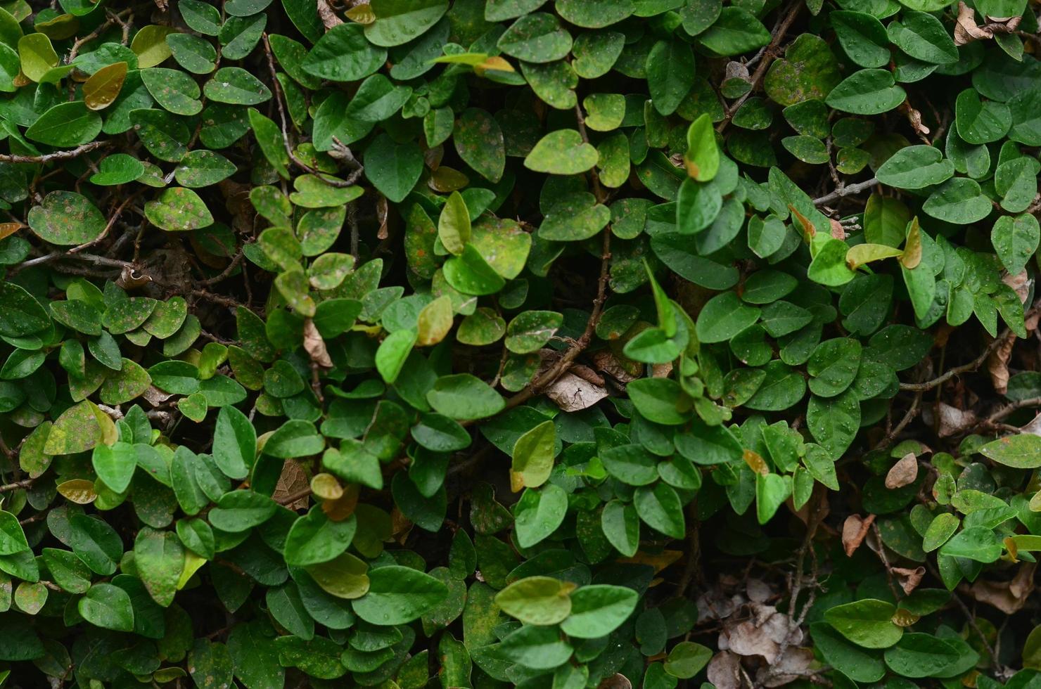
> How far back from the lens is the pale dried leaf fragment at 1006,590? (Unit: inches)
20.2 inches
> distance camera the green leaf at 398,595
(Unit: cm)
45.0 centimetres
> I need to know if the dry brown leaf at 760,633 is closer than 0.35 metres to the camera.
Nope
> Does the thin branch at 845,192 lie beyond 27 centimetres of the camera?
Yep
